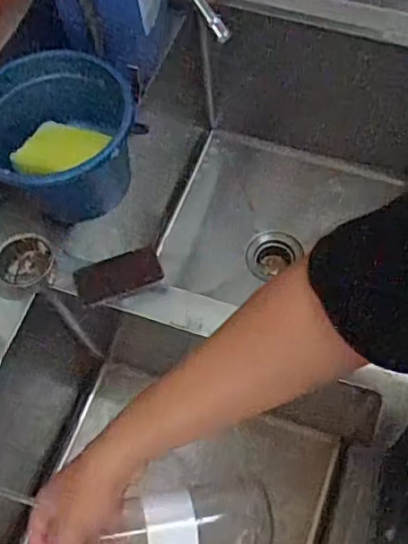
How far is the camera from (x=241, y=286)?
42.44 inches

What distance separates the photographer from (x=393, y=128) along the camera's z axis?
1.063m

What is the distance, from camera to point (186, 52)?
2.914 ft

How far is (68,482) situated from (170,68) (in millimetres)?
666

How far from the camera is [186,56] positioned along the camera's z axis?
0.898 meters

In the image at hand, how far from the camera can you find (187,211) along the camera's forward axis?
1065 millimetres

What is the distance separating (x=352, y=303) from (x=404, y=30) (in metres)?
0.609

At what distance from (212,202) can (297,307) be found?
65.6 cm

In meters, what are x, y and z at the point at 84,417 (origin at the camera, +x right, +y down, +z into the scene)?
(-0.203, 0.253, 0.941)

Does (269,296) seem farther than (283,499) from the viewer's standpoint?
No

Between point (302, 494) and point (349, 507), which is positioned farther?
point (302, 494)

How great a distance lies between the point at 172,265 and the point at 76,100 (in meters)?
0.392

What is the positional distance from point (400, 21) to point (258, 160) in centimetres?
33.7

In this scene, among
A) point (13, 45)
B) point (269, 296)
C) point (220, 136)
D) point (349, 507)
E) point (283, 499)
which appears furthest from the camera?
point (220, 136)

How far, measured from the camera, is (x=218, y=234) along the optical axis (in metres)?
1.080

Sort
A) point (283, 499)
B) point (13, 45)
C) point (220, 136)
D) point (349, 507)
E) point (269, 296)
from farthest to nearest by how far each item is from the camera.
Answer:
point (220, 136), point (283, 499), point (13, 45), point (349, 507), point (269, 296)

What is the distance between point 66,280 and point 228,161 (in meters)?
0.467

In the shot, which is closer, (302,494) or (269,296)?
(269,296)

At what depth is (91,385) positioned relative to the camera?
920mm

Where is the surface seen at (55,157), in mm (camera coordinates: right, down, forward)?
(-184, -140, 726)

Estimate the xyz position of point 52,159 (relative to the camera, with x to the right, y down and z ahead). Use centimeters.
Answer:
(-18.7, -13.6, 72.6)

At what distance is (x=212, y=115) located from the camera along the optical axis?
1.082 meters

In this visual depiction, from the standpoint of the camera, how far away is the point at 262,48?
0.939 m
